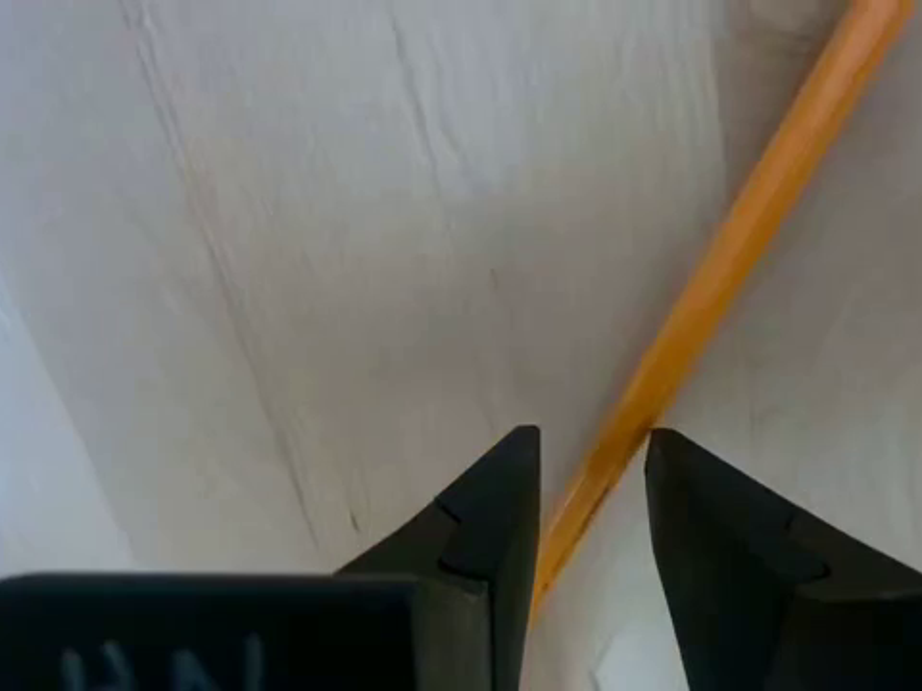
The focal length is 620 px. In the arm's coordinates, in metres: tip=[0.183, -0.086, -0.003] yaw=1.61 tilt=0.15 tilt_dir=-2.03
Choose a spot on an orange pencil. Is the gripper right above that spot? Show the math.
Orange pencil: pixel (727, 250)
Spot straight below the gripper: (598, 444)
Gap right in the picture: about 0.020 m
Gap up in the picture: about 0.036 m
Picture right, in the arm's axes = (cos(yaw), sin(yaw)) = (cos(1.61), sin(1.61)) = (-0.039, 0.999)
Picture up, in the arm's axes = (-sin(yaw), cos(yaw)) = (-0.999, -0.039)
Move = gap right * picture right + gap up * picture up = 0.020 * (-0.039, 0.999) + 0.036 * (-0.999, -0.039) = (-0.037, 0.019) m
New position = tip + move = (0.183, -0.086) + (-0.037, 0.019) = (0.146, -0.067) m
Length of the move = sqrt((-0.037)^2 + 0.019^2) = 0.042 m
Lined up (within 0.02 m)? 0.042 >= 0.02, so no
